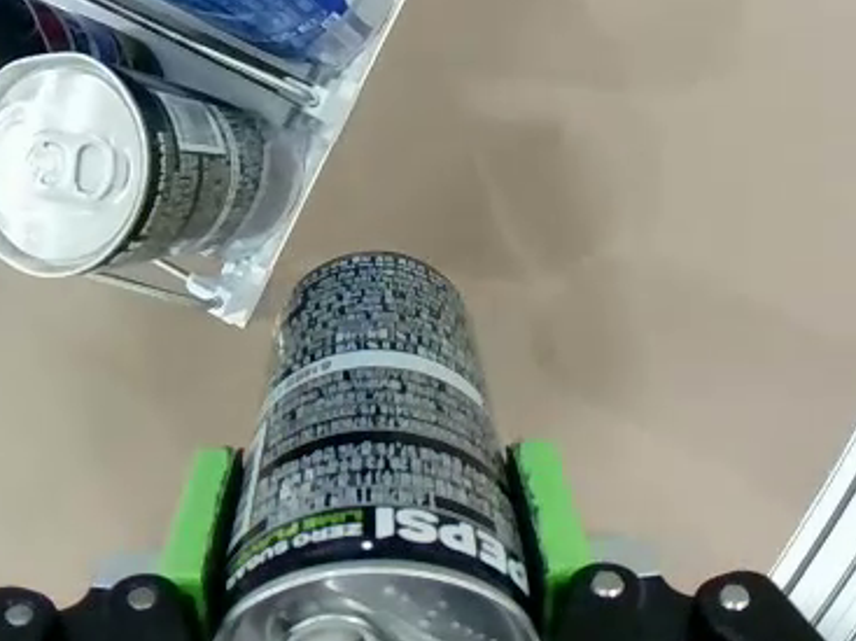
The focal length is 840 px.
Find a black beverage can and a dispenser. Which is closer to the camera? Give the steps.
Black beverage can: pixel (376, 441), depth ≈ 12.5 cm
Dispenser: pixel (358, 85), depth ≈ 29.4 cm
Comparison: 12.5 < 29.4
Closer: black beverage can
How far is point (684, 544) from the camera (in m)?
0.284
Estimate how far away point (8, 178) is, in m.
0.187
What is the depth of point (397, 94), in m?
0.296
